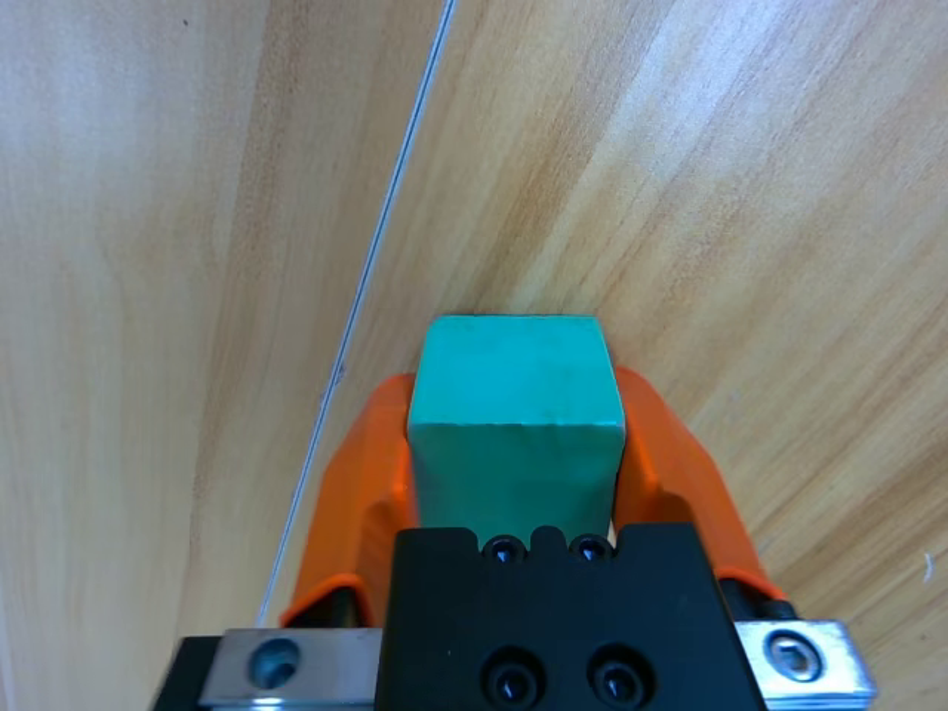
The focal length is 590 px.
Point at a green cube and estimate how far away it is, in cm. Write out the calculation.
Location: (514, 419)
Opposite edges: (409, 430), (624, 430)
Size in pixels = 624 - 409 = 215 px
Real size ~ 3.9 cm
Depth = focal length * real size / size in pixels = 590 * 3.9 / 215 = 10.7 cm
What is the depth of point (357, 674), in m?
0.071
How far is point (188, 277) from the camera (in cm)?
14.0
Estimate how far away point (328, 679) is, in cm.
7.1
